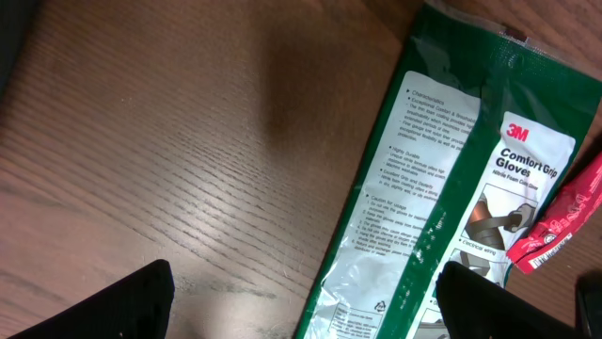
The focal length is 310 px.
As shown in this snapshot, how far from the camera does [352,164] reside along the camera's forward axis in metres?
0.201

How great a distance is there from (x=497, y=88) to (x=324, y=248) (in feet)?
0.496

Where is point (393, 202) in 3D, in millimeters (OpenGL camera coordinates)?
(58, -21, -197)

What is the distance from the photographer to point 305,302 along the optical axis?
221mm

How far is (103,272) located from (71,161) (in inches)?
3.10

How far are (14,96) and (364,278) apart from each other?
0.810 ft

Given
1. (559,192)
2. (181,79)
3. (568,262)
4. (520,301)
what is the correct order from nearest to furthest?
(520,301)
(181,79)
(559,192)
(568,262)

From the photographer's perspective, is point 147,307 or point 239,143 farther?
point 239,143

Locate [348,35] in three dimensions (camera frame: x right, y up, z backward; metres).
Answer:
(0.027, 0.081, -0.184)

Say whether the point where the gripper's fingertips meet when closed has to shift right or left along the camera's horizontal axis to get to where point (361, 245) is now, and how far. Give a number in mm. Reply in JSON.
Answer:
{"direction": "right", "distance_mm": 40}

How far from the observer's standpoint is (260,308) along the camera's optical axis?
22.1 cm

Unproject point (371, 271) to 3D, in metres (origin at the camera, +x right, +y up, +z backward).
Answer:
(0.046, -0.069, -0.207)

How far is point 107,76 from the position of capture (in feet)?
0.598

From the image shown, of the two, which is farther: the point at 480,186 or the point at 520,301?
the point at 480,186

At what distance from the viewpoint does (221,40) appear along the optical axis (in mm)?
181

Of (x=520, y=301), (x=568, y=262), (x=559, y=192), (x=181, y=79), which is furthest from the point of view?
(x=568, y=262)

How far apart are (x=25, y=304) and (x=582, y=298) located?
40.7 cm

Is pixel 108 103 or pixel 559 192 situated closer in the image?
pixel 108 103

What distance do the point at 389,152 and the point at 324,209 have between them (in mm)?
57

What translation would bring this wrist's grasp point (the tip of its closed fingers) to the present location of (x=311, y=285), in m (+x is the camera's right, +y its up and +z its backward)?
(0.007, -0.049, -0.123)

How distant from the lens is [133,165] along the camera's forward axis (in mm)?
194

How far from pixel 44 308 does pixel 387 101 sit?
0.896ft

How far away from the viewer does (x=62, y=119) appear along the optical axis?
0.611 ft

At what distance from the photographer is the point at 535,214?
20.5 cm

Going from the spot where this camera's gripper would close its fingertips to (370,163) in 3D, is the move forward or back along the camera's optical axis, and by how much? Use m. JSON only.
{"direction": "forward", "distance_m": 0.098}

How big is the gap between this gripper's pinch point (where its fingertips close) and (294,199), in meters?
0.110

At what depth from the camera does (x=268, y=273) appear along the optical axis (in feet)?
0.705
